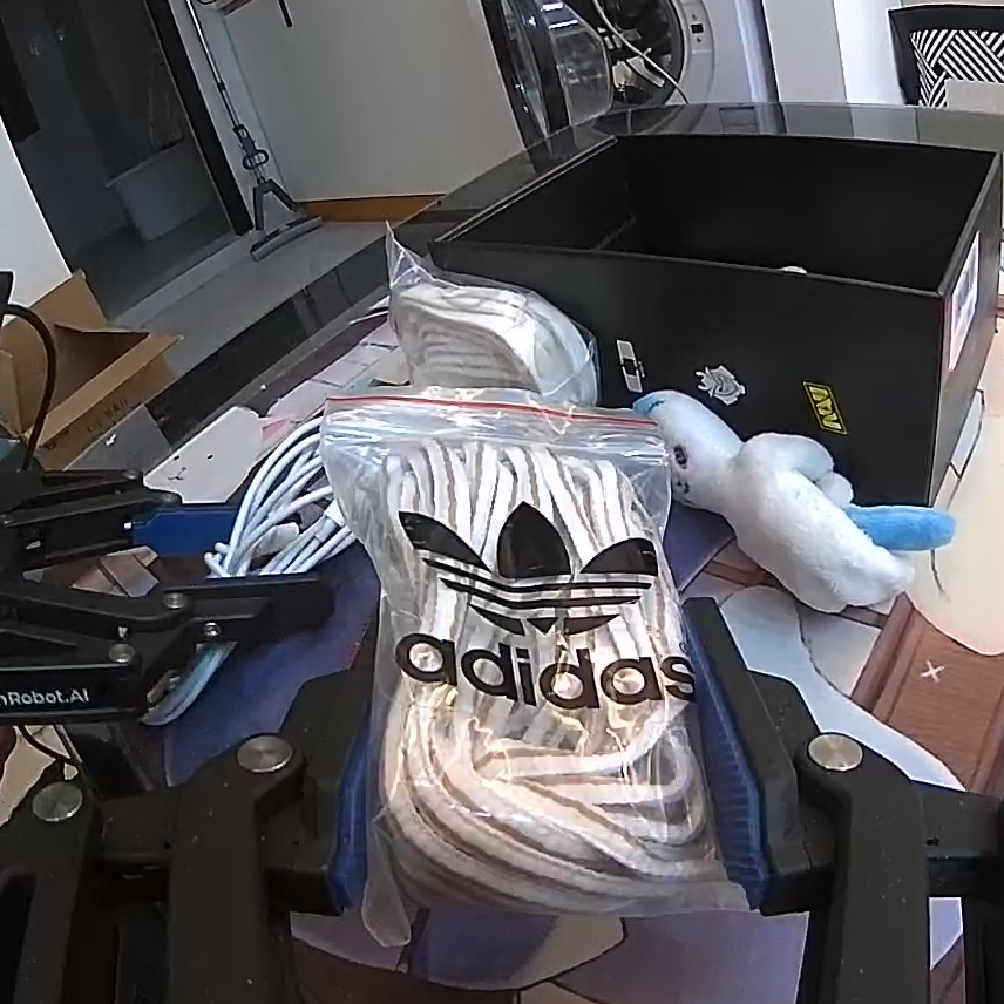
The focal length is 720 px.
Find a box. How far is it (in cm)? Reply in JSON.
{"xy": [802, 284], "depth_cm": 16.5}
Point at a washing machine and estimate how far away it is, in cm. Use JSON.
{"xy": [678, 25], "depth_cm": 109.0}
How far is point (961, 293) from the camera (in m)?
0.160
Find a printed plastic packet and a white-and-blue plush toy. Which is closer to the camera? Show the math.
Printed plastic packet: pixel (535, 739), depth ≈ 8.7 cm
White-and-blue plush toy: pixel (789, 511), depth ≈ 16.0 cm
Comparison: 8.7 < 16.0
Closer: printed plastic packet
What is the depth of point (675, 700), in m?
0.095
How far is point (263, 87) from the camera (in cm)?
203.9
